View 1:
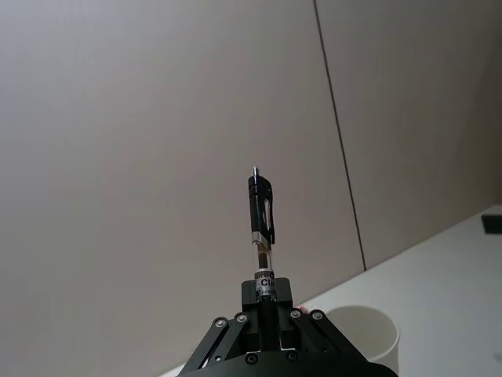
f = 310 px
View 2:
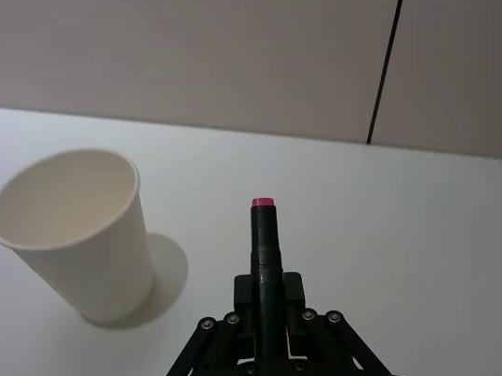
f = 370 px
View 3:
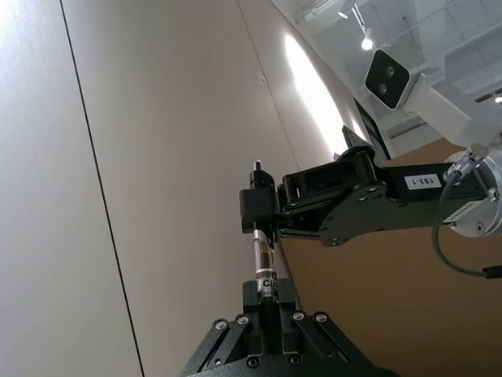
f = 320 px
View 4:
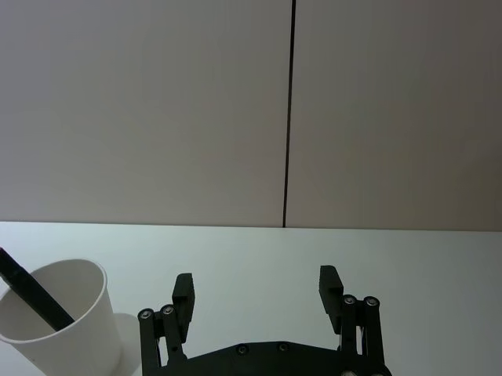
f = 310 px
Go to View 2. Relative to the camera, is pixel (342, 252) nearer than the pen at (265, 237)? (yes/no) no
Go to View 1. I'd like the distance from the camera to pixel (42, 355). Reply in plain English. Around 48.8 centimeters.
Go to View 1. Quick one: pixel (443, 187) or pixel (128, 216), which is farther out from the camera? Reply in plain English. Probably pixel (443, 187).
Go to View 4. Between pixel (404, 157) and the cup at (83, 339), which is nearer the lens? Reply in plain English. The cup at (83, 339) is closer to the camera.
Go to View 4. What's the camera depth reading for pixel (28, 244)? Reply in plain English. 54.2 centimeters, roughly.
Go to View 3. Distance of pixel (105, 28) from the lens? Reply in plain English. The depth is 55.0 centimeters.
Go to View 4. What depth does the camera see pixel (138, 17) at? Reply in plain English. Pixel (138, 17) sits about 41.8 centimeters away.
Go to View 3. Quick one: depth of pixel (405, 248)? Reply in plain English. Close to 66.9 centimeters.
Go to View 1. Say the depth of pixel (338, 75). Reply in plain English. Close to 57.1 centimeters.
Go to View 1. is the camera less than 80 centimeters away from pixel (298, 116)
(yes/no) yes
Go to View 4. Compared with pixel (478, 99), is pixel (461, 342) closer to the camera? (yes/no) yes
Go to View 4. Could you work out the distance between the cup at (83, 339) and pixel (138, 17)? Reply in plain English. The distance is about 40.0 centimeters.
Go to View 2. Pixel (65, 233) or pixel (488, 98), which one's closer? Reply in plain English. Pixel (65, 233), I think.
